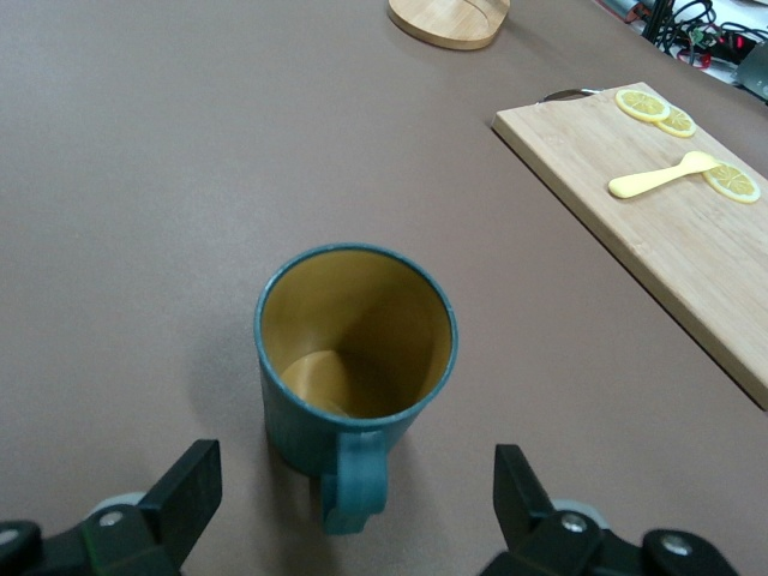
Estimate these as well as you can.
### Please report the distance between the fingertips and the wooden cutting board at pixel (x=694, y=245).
Roughly 36.4cm.

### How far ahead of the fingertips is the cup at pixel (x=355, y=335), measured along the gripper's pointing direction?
10.4cm from the fingertips.

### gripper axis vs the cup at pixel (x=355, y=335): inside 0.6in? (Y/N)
N.

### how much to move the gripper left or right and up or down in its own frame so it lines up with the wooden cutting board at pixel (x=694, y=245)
You'd move 26.8cm to the right and 8.2cm up.

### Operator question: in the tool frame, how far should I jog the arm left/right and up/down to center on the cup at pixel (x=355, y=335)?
You'd move 0.8cm to the left and 2.9cm up.

